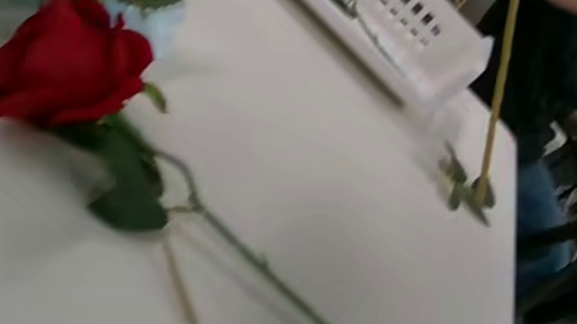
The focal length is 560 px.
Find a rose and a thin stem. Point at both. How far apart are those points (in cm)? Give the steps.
Rose: at (64, 60), depth ≈ 29.1 cm
Thin stem: at (193, 199), depth ≈ 37.1 cm
Gap across the image ≈ 10.2 cm
Depth gap = 37.1 − 29.1 = 8.0 cm
Distance = √(gap across the image² + depth gap²) = √(10.2² + 8.0²) = 13.0 cm
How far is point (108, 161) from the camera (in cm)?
31.7
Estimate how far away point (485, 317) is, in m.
0.53
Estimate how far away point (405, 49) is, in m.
0.97
